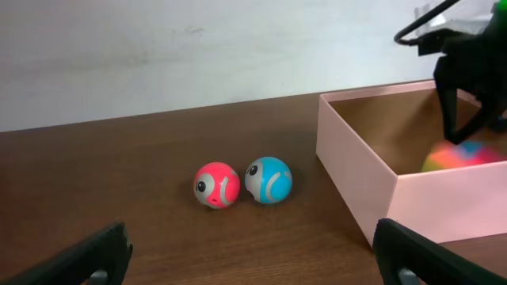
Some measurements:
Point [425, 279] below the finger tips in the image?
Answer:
Yes
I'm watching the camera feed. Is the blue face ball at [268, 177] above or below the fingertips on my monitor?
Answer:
Above
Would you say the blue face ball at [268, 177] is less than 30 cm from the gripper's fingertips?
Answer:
Yes
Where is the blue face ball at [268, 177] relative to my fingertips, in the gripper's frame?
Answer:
Right 1.6 cm; down 9.7 cm; forward 18.2 cm
